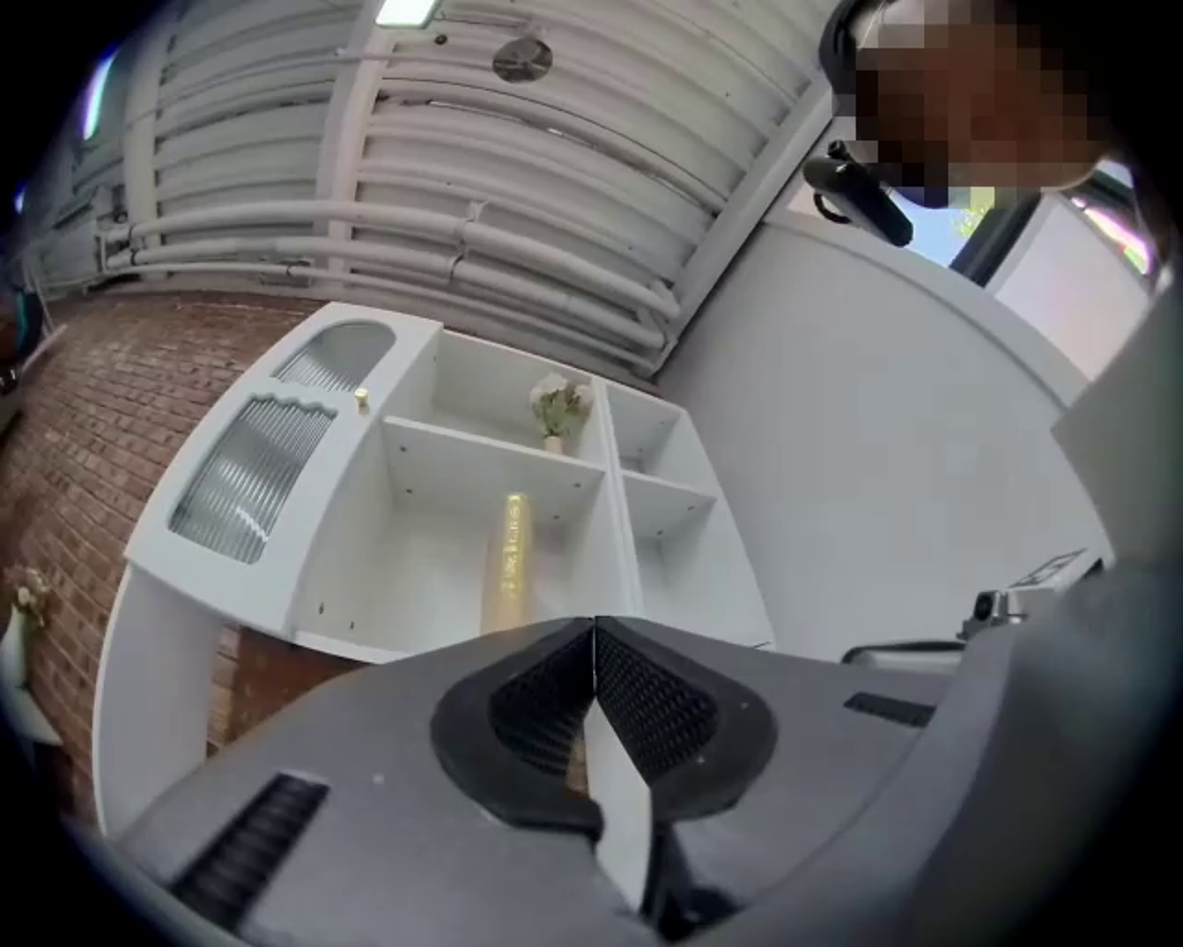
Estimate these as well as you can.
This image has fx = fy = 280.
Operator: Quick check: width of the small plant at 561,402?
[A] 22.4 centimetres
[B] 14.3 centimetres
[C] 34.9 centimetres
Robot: B
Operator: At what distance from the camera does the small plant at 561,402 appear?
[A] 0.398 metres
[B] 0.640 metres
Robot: B
